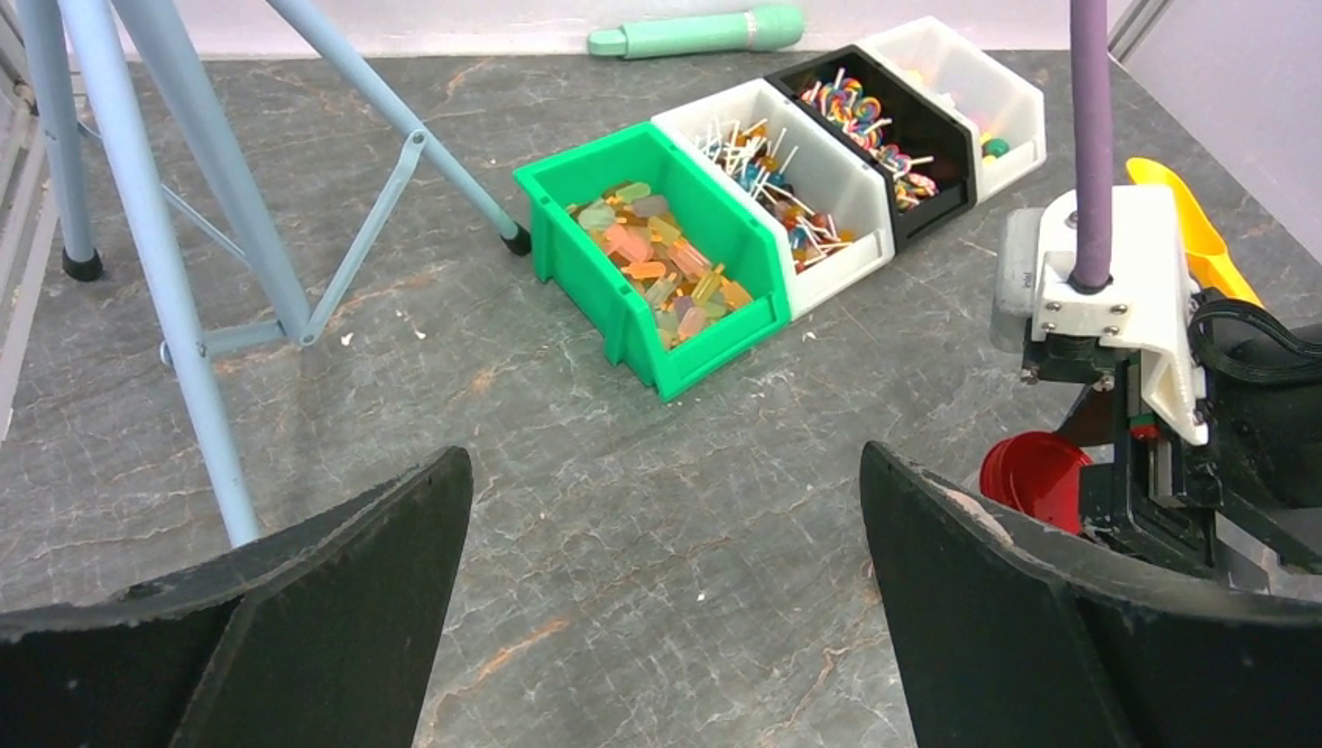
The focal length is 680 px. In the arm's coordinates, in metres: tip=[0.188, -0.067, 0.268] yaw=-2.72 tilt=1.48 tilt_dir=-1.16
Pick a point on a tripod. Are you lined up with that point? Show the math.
Tripod: pixel (172, 281)
Spot straight below the gripper: (597, 680)
Gap right in the image ≈ -0.181 m
Gap up in the image ≈ 0.109 m
Image right, in the arm's axes = (cos(yaw), sin(yaw)) = (cos(-2.72), sin(-2.72)) = (-0.912, -0.409)
Image up, in the arm's axes = (-sin(yaw), cos(yaw)) = (0.409, -0.912)
Move = gap right × image right + gap up × image up = -0.181 × (-0.912, -0.409) + 0.109 × (0.409, -0.912) = (0.210, -0.025) m
Target = tip + move = (0.188, -0.067) + (0.210, -0.025) = (0.398, -0.092) m
Distance to move = √(0.210² + (-0.025)²) = 0.211 m
Lined up (within 0.02 m)? 0.211 ≥ 0.02, so no
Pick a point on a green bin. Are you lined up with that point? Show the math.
Green bin: pixel (663, 265)
Spot straight below the gripper: (597, 680)
Gap right in the image ≈ 0.032 m
Gap up in the image ≈ 0.287 m
Image right, in the arm's axes = (cos(yaw), sin(yaw)) = (cos(-2.72), sin(-2.72)) = (-0.912, -0.409)
Image up, in the arm's axes = (-sin(yaw), cos(yaw)) = (0.409, -0.912)
Move = gap right × image right + gap up × image up = 0.032 × (-0.912, -0.409) + 0.287 × (0.409, -0.912) = (0.088, -0.275) m
Target = tip + move = (0.188, -0.067) + (0.088, -0.275) = (0.276, -0.342) m
Distance to move = √(0.088² + (-0.275)²) = 0.289 m
Lined up (within 0.02 m)? 0.289 ≥ 0.02, so no
